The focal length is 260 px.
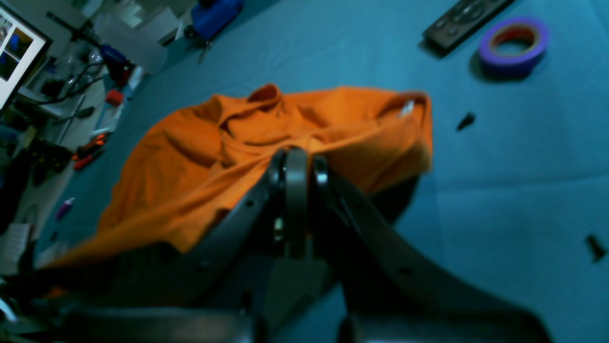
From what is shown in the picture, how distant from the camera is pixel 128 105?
643mm

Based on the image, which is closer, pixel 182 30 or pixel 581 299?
pixel 581 299

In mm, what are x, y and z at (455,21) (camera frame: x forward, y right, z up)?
(261, 151, 151)

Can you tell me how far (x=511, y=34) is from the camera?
234 millimetres

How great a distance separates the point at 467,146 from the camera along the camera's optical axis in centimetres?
22.9

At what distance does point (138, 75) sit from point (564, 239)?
84.3cm

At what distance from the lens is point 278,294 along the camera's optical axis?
272 millimetres

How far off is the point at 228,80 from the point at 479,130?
383 millimetres

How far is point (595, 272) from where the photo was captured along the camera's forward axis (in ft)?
0.549

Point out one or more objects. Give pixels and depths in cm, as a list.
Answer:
- remote control (464, 19): 25.7 cm

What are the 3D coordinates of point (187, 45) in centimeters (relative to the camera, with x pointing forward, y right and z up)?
(58.6, -26.6, 28.6)

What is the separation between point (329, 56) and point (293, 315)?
0.311 meters

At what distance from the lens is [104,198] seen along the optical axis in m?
0.543

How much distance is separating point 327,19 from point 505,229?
0.336 m

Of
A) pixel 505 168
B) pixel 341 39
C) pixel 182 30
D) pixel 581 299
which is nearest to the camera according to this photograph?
pixel 581 299

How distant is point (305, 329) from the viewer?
0.807ft

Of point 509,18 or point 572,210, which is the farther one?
point 509,18

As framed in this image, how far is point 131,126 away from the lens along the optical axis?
0.597 meters
